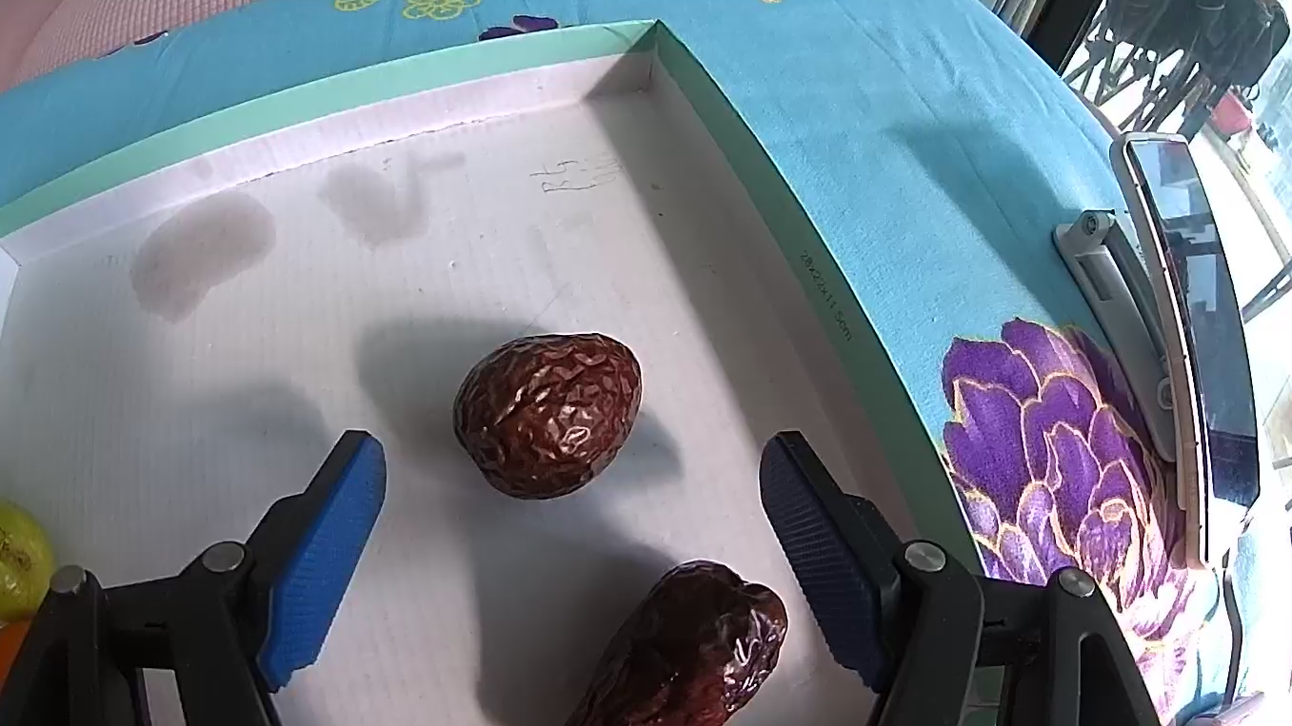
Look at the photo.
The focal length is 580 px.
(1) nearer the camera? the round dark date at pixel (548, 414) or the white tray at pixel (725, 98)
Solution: The round dark date.
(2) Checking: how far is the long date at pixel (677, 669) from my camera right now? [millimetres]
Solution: 83mm.
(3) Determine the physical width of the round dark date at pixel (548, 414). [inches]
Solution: 1.5in.
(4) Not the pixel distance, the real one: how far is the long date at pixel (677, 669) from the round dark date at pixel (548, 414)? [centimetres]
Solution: 5.4cm.
